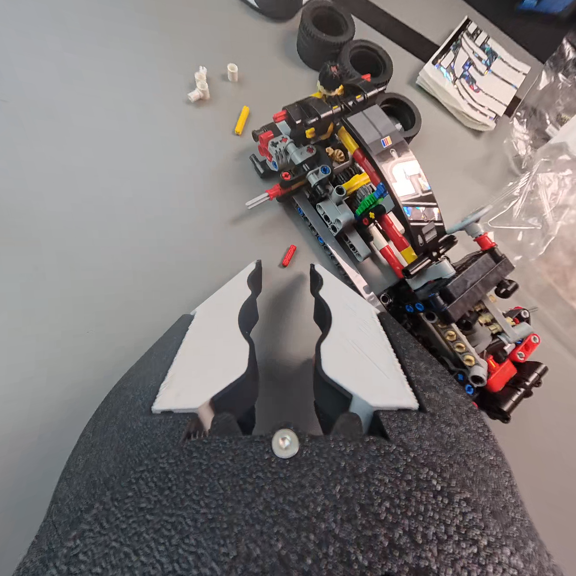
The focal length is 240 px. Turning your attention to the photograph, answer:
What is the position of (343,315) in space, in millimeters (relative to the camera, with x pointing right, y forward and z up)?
(22, 94, -11)

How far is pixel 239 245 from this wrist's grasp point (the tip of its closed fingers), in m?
0.035

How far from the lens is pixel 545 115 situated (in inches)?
8.53

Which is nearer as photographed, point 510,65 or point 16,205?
point 16,205

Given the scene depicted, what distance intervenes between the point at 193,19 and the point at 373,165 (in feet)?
0.657

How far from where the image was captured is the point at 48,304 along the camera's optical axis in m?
0.133

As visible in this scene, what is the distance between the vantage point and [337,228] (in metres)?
0.153

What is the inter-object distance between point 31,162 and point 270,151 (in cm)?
14.5

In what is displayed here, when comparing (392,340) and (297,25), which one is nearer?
(392,340)

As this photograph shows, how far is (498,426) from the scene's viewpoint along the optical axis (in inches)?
6.40

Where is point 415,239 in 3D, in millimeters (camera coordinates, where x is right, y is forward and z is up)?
(68, 130, 26)

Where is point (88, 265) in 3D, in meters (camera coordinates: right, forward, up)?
(-0.116, 0.141, 0.013)

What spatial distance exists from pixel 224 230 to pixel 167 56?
0.143 meters

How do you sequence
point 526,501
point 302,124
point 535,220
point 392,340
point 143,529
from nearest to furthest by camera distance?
point 143,529
point 392,340
point 302,124
point 526,501
point 535,220

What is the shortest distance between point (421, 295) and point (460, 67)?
0.228 m

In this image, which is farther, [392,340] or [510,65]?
[510,65]

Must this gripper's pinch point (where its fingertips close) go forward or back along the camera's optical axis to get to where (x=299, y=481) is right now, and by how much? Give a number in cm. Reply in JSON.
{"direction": "back", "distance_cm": 10.6}

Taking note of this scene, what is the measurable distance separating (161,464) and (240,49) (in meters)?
0.268

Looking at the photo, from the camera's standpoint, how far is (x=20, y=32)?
6.41 inches

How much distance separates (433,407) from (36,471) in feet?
0.587

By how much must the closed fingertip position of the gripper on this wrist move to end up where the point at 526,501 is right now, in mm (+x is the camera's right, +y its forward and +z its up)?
(153, 3, -152)

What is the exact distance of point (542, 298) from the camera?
0.188m

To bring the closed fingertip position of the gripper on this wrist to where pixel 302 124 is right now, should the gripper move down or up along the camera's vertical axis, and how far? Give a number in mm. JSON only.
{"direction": "up", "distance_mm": 75}

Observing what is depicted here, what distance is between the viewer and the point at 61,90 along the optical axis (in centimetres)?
16.0

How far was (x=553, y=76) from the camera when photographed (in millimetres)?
223

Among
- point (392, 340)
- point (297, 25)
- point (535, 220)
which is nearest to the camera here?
point (392, 340)

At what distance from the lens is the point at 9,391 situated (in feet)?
0.400
